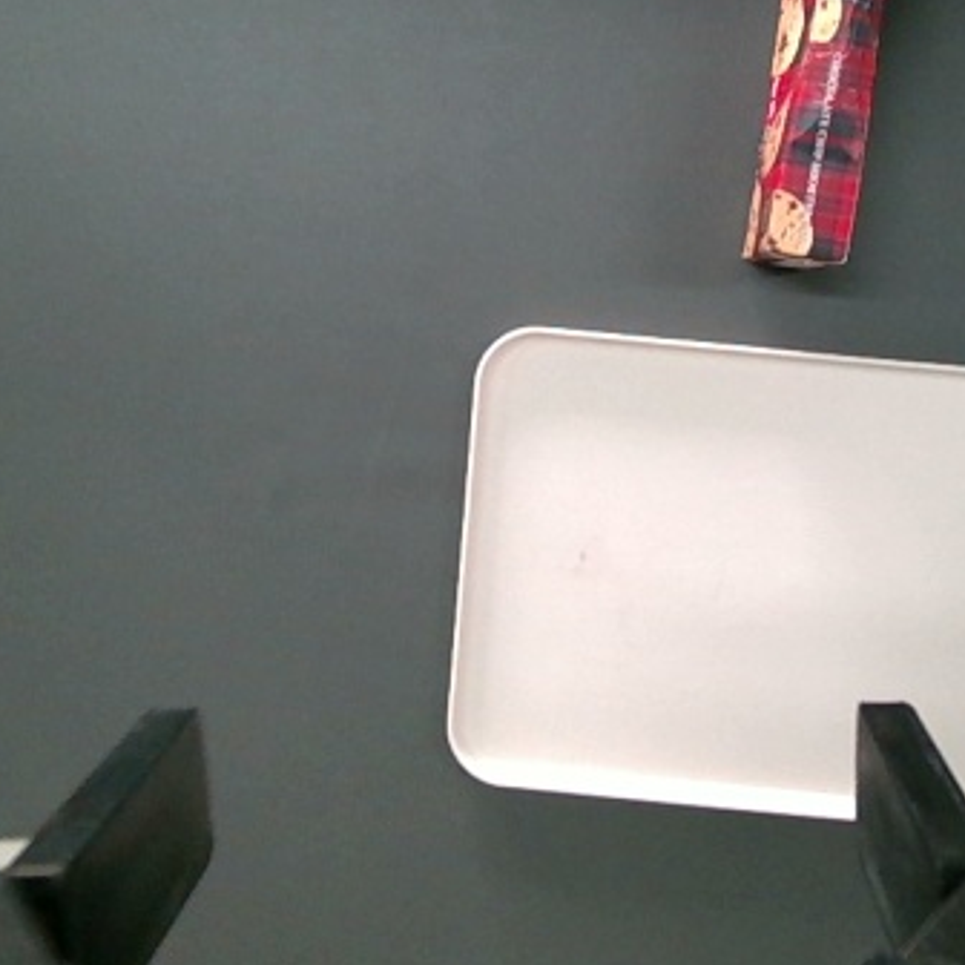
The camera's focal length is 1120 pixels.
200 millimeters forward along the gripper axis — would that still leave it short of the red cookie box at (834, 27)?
Yes
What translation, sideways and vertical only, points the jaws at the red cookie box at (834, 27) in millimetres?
Right 124 millimeters, up 145 millimeters
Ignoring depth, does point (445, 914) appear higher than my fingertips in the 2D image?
No
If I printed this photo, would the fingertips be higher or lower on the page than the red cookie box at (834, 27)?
Lower
